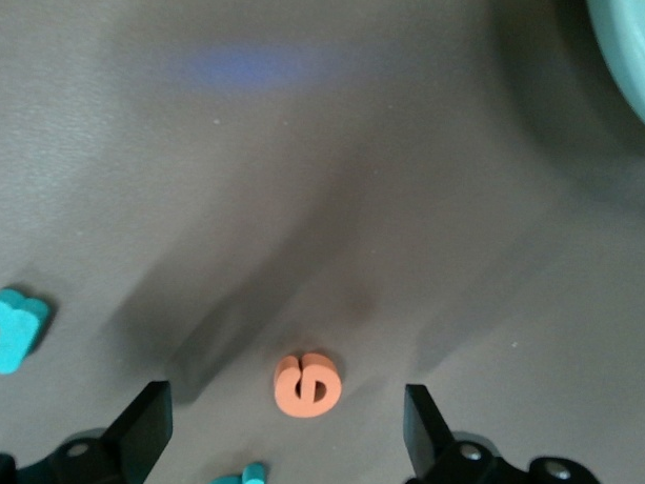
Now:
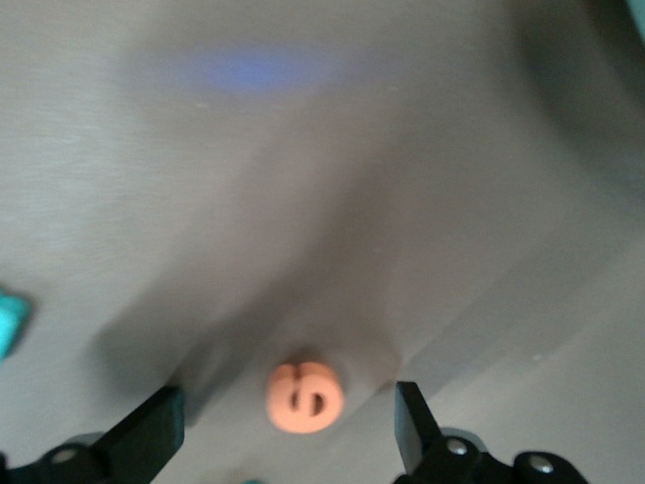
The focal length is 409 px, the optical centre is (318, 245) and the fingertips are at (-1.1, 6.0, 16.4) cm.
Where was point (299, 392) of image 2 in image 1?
[301, 380]
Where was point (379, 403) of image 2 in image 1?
[374, 387]
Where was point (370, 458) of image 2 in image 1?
[368, 437]
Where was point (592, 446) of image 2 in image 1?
[562, 422]
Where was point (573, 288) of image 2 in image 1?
[547, 283]
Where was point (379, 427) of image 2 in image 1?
[375, 410]
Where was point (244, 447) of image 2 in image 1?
[250, 431]
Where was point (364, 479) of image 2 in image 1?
[362, 457]
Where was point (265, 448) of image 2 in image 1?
[270, 431]
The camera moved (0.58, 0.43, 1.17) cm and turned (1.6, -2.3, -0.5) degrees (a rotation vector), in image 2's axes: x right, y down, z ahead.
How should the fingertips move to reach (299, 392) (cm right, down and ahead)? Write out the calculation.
Same point in image 1: (301, 380)
Lens distortion: small
Corrected for the turn = (301, 380) rotated by (-1.6, 2.3, 0.5) degrees = (316, 393)
Shift in x = 316 − 299 = 17 px
Pixels from centre = 316 − 318 = -2 px
Depth = (focal length × move right − pixels from centre × move ahead) ÷ shift = (409 × 0.58 − (-2) × 1.17) ÷ 17 = (237.22 − (-2.34)) ÷ 17 = 239.56 ÷ 17 = 14.1 cm
Right of the camera = (x − centre x) × depth ÷ focal length = (299 − 318) × 14.1 ÷ 409 = -0.7 cm
Down from the camera = (y − centre y) × depth ÷ focal length = (392 − 245) × 14.1 ÷ 409 = 5.1 cm
From the fingertips = (right, down, depth) − fingertips = (-0.7, 5.1, 14.1) − (-1.1, 6.0, 16.4) = (0.4, -0.9, -2.3) cm
Between the fingers? maybe
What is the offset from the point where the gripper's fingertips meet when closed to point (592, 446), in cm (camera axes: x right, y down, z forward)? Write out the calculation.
Same point in image 1: (562, 422)
Lens distortion: small
Corrected for the turn = (562, 422) rotated by (-1.6, 2.3, 0.5) degrees = (587, 443)
Shift in x = 587 − 592 = -5 px, too small to triangulate
Estimated depth ≈ 17.1 cm
Right of the camera ≈ 11.6 cm
Down from the camera ≈ 8.5 cm
From the fingertips = (right, down, depth) − fingertips = (11.6, 8.5, 17.1) − (-1.1, 6.0, 16.4) = (12.7, 2.5, 0.7) cm
Between the fingers? no
